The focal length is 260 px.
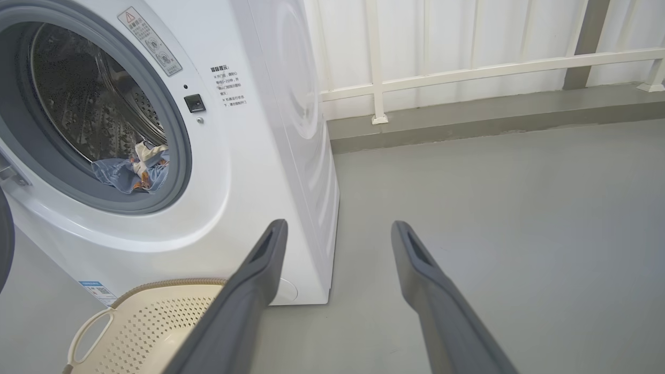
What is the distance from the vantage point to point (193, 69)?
30.1cm

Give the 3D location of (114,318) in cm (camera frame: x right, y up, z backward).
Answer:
(-41.3, -25.1, -48.1)

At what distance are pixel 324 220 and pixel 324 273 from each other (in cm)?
10.9

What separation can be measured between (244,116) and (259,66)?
62 mm

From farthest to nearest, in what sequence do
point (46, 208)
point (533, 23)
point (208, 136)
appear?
point (533, 23) → point (46, 208) → point (208, 136)

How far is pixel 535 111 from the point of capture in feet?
3.086

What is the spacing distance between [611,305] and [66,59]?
1075 mm

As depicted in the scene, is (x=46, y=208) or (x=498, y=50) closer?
(x=46, y=208)

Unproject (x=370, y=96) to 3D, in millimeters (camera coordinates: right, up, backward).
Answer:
(157, 375, -1072)

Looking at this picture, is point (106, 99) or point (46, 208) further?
point (106, 99)

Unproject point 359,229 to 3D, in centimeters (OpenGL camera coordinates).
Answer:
(7.2, -11.4, -70.6)

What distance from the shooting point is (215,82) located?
0.959 feet

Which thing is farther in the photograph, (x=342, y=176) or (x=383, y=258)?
(x=342, y=176)

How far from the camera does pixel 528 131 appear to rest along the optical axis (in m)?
0.946

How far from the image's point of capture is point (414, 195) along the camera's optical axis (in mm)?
783

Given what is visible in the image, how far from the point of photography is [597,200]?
0.618 m

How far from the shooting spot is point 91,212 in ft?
1.491

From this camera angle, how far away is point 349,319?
0.507m

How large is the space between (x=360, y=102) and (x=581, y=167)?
75.4cm

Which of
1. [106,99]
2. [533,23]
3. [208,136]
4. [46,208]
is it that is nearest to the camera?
[208,136]

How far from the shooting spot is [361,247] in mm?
655

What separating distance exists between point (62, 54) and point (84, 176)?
23.3 centimetres

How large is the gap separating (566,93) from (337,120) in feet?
3.043
